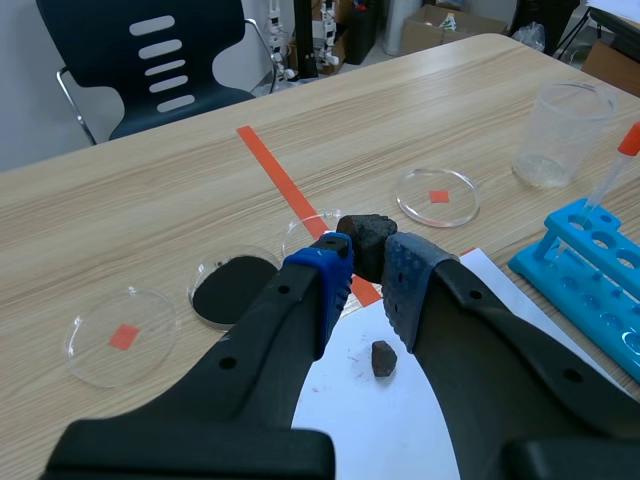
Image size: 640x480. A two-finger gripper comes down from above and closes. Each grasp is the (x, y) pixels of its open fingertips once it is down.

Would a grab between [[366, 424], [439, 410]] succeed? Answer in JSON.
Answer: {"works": false, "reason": "misses"}

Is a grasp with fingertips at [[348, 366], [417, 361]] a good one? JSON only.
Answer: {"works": true}

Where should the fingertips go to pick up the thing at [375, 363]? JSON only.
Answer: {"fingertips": [[357, 361], [408, 362]]}

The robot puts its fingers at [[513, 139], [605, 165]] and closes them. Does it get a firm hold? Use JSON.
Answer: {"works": false, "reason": "misses"}

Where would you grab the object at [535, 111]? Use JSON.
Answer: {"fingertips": [[523, 108], [611, 134]]}

